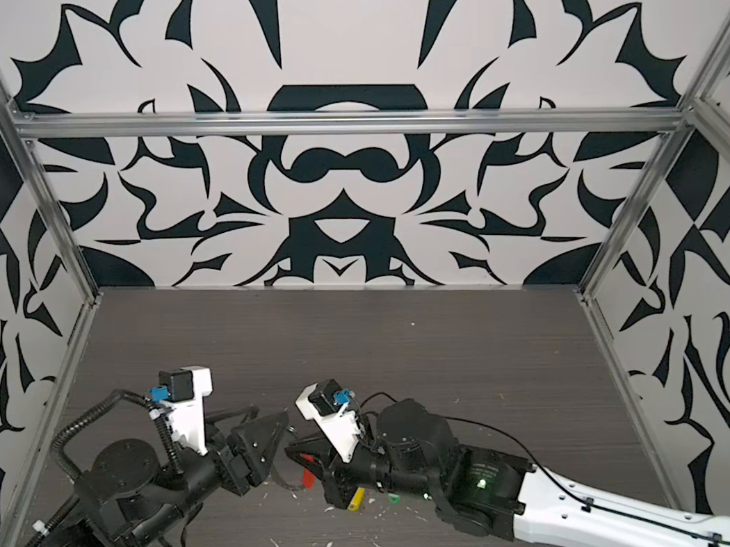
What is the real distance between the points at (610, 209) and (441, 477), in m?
0.878
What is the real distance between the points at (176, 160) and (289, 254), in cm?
31.8
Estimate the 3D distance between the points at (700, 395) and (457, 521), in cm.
66.9
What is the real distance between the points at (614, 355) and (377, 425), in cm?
87.6
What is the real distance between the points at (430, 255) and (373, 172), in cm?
25.6
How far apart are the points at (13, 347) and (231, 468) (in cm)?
66.1
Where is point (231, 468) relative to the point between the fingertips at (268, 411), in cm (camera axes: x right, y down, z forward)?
-3.1, 4.9, -8.9
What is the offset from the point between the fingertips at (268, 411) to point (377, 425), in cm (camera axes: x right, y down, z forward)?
12.0, 0.1, -10.3
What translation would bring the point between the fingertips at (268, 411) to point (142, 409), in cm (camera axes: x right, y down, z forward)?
-11.7, -1.6, -10.7
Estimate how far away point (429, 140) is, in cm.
99.9
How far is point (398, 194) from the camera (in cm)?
109.3
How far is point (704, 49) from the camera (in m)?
0.881
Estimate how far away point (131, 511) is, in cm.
47.2
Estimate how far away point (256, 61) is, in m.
0.884
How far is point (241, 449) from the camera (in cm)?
57.4
